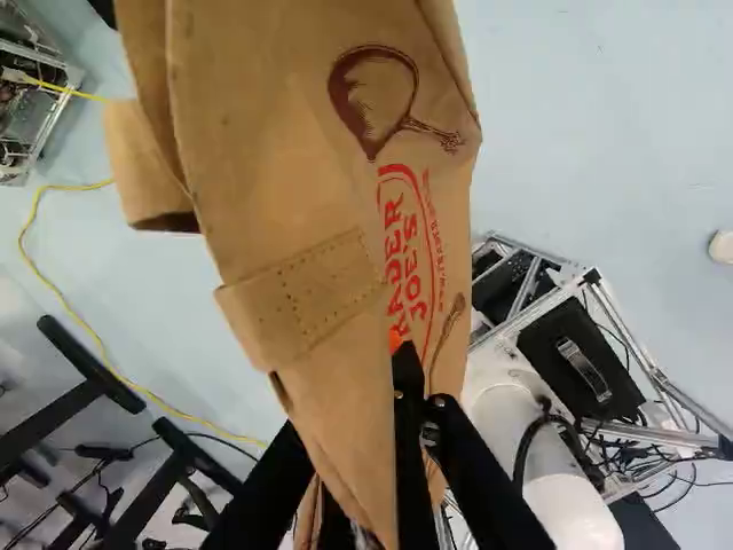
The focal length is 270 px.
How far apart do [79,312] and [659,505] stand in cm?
288.4

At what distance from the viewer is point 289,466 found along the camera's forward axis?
3.89 inches

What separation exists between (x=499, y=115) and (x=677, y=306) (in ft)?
3.270

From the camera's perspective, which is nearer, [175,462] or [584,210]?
[584,210]

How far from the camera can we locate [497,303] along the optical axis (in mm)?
686

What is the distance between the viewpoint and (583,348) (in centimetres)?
52.4

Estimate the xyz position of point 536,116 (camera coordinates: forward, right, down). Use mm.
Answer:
(847, 502, -529)

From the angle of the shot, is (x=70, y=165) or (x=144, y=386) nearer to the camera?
(x=70, y=165)

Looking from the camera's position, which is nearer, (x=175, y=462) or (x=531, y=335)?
(x=531, y=335)

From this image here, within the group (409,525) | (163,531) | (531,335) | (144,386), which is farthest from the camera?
(163,531)

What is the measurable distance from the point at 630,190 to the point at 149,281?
180.1cm

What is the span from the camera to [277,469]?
0.315 feet

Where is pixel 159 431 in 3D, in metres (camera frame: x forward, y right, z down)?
(1.302, -1.050, 0.711)

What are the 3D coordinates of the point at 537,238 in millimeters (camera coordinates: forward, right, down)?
(966, 573, -164)

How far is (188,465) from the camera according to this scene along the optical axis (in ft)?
4.287

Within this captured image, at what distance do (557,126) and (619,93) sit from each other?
201mm

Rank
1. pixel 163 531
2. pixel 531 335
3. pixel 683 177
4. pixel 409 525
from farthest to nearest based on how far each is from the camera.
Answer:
pixel 163 531, pixel 683 177, pixel 531 335, pixel 409 525

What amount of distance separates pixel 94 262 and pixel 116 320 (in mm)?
254

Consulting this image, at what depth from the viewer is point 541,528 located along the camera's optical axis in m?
0.080

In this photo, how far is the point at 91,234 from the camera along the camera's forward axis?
103.9 cm

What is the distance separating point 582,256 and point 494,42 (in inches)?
29.50

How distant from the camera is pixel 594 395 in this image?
0.542 m

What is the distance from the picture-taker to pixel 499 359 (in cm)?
49.6
